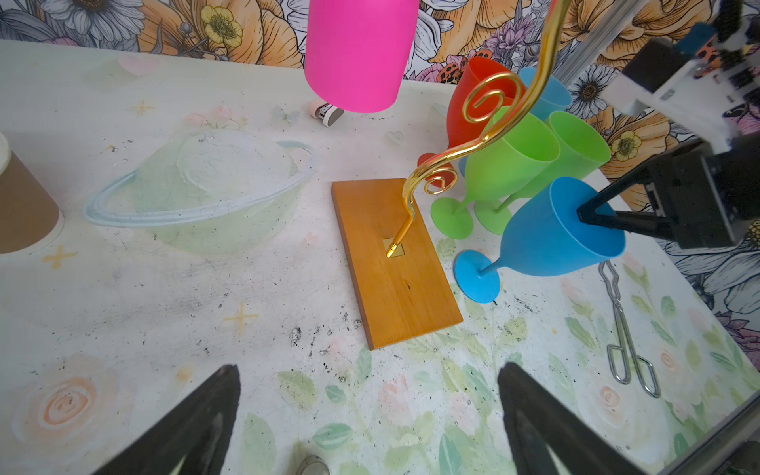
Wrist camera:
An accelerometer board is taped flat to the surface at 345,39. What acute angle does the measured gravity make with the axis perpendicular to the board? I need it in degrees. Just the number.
88
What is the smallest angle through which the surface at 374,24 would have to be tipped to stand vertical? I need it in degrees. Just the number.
8
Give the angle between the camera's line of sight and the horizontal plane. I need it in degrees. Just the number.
56
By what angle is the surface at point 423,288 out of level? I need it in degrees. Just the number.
1
